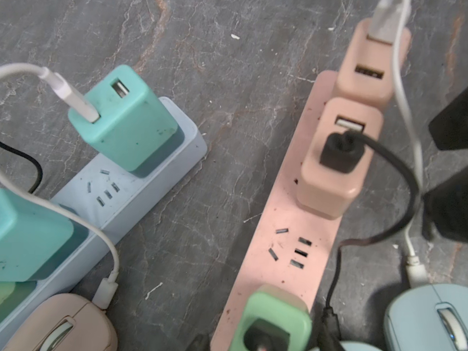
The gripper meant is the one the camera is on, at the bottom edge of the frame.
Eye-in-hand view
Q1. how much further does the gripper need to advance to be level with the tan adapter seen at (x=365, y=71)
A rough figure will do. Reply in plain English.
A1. The forward distance from the fingertips along the gripper's pointing direction to the tan adapter seen at (x=365, y=71) is 6 cm.

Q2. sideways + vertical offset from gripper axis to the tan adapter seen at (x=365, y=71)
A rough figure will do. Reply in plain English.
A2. To line the gripper up with the tan adapter seen at (x=365, y=71) in its own frame, it should move 5 cm to the right and 9 cm up.

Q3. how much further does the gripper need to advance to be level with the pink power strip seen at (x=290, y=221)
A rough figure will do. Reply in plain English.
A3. The forward distance from the fingertips along the gripper's pointing direction to the pink power strip seen at (x=290, y=221) is 6 cm.

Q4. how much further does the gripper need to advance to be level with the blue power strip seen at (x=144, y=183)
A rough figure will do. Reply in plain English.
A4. The forward distance from the fingertips along the gripper's pointing direction to the blue power strip seen at (x=144, y=183) is 9 cm.

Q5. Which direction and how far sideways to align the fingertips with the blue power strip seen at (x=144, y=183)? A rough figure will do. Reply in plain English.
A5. To be in line with the blue power strip seen at (x=144, y=183), the fingertips should slide 8 cm to the left.

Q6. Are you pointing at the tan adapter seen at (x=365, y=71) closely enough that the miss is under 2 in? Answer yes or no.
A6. No.

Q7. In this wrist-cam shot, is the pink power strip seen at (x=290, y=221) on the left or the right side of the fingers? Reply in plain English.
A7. The side of the gripper that the pink power strip seen at (x=290, y=221) is on is the right.

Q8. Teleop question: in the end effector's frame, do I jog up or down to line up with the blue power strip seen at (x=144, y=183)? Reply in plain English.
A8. For pointing at the blue power strip seen at (x=144, y=183), the required vertical shift in the gripper frame is up.

